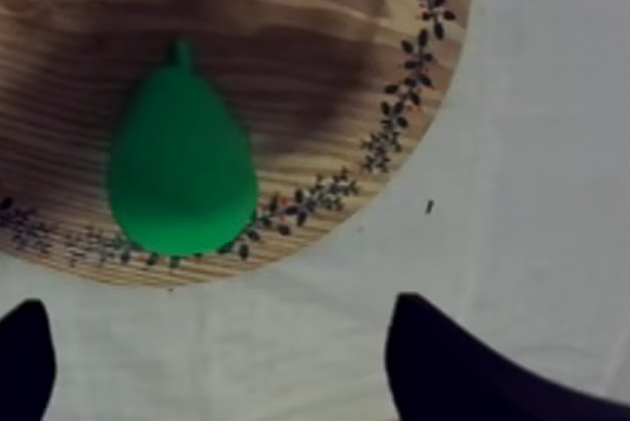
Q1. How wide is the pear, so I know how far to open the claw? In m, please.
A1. 0.060

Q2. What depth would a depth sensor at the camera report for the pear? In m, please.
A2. 0.213

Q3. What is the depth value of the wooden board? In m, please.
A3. 0.236

